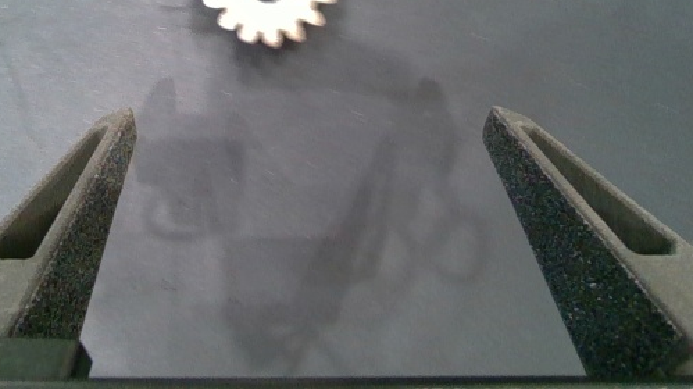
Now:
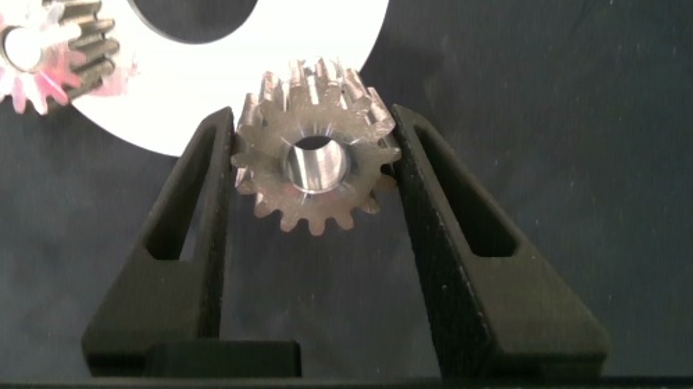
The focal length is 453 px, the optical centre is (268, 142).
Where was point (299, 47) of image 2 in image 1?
out of view
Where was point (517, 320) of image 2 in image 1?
on the gripper
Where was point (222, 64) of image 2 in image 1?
out of view
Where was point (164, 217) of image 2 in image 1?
on the gripper
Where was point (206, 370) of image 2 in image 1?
on the gripper
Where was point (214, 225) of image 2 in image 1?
on the gripper
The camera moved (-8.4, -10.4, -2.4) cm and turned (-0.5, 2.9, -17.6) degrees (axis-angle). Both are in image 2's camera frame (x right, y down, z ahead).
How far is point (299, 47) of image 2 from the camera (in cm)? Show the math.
Match in image 1: out of view, so can't triangulate
Depth by eye ≈ 16.1 cm
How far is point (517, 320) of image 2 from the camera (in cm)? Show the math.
Match in image 1: it moves with the camera, so can't triangulate
Depth by eye ≈ 6.5 cm
